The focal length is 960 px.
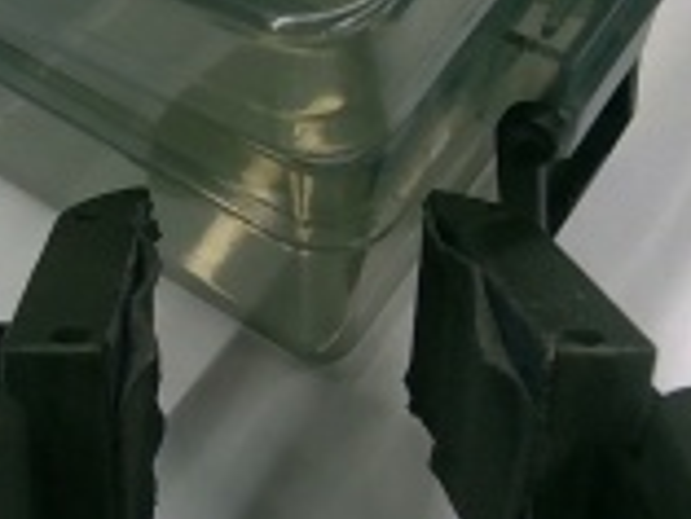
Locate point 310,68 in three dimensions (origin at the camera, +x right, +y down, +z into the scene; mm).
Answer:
(-3, -14, 70)

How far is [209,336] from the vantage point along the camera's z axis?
0.382 feet

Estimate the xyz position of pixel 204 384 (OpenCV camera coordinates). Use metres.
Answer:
(-0.017, 0.015, 0.113)

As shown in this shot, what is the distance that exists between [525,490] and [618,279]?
0.058 m

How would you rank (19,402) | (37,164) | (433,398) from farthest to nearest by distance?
(37,164)
(433,398)
(19,402)

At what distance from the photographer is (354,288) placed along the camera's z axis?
94 millimetres

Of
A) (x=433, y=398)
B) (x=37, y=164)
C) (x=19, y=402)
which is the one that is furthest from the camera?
(x=37, y=164)

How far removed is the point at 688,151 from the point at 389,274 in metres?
0.051

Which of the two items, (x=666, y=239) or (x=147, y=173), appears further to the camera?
(x=666, y=239)

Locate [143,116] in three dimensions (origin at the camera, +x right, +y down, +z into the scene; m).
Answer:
(-0.017, -0.012, 0.079)

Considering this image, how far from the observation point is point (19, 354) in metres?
0.065

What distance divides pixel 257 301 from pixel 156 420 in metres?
0.022

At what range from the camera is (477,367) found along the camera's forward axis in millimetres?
79

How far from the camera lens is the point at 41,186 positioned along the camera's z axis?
121 millimetres

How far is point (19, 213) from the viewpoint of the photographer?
0.410 ft

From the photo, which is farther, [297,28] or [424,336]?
[424,336]

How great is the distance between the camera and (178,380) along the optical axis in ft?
0.372

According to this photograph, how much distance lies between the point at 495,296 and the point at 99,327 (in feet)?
0.102

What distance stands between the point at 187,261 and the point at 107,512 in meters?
0.041

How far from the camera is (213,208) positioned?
86 millimetres

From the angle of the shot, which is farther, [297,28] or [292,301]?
[292,301]

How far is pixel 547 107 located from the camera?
102 mm
